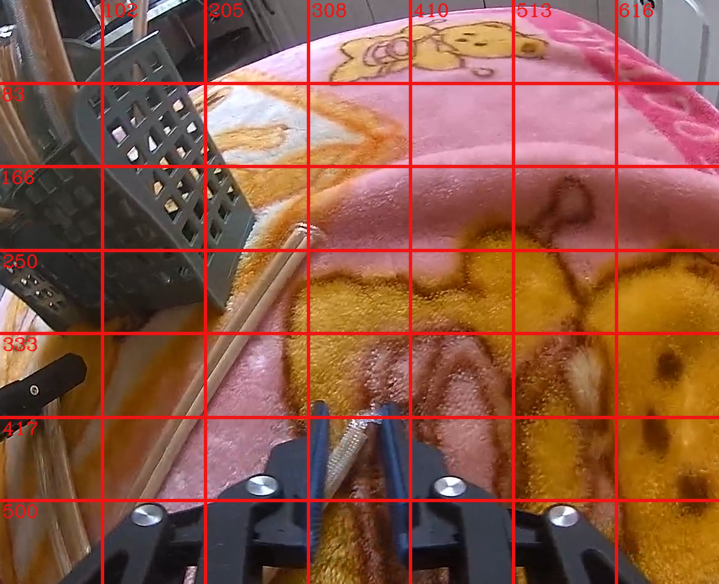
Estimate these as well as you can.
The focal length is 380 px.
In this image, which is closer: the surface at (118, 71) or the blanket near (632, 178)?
surface at (118, 71)

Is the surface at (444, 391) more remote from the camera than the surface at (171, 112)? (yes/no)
No

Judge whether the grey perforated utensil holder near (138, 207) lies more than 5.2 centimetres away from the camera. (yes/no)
Yes

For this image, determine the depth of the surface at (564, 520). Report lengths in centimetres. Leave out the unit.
6.0

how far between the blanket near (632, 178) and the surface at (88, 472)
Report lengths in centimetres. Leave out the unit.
30.0

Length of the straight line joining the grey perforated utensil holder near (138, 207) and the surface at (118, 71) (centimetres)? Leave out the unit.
5.9

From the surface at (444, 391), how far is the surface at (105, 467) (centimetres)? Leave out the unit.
16.2

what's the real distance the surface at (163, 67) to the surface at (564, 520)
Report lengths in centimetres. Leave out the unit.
21.4

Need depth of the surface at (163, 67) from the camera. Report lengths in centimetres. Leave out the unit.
13.1

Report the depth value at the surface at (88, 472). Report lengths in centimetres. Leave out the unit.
13.8

